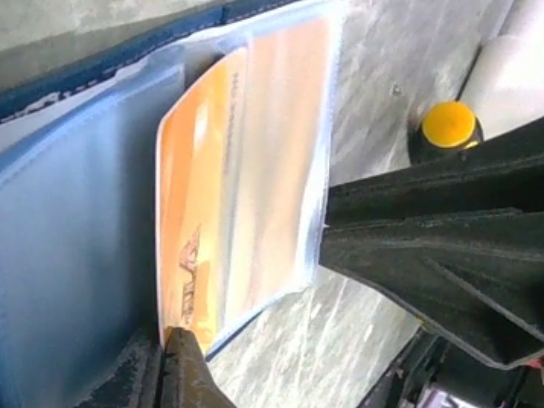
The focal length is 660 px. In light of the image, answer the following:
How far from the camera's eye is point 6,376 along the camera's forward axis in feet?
0.340

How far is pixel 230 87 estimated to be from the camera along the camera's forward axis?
0.500 feet

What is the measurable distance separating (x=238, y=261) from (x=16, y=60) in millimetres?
91

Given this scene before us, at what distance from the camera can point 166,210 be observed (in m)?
0.130

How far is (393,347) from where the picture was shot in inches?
18.04

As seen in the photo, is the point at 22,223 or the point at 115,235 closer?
the point at 22,223

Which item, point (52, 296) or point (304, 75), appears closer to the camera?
point (52, 296)

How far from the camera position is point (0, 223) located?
9.6 centimetres

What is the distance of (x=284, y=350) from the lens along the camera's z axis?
264 mm

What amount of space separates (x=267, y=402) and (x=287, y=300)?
51mm

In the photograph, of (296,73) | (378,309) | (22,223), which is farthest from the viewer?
(378,309)

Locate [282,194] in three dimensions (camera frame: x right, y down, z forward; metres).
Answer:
(0.003, -0.003, 0.189)

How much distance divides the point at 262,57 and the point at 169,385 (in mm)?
90

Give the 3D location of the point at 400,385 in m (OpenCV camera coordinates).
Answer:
(0.095, 0.137, 0.497)

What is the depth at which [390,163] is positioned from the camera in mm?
301

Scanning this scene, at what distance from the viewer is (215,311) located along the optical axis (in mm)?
173

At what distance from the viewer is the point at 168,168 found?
12.9 centimetres

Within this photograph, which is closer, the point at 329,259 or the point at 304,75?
the point at 304,75

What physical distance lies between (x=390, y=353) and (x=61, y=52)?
38.7cm

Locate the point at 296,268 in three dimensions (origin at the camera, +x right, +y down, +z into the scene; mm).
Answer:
(7, 20, 204)

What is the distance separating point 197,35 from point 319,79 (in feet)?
0.189

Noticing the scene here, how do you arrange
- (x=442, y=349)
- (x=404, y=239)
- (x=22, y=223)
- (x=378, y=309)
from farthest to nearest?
(x=442, y=349) > (x=378, y=309) > (x=404, y=239) > (x=22, y=223)
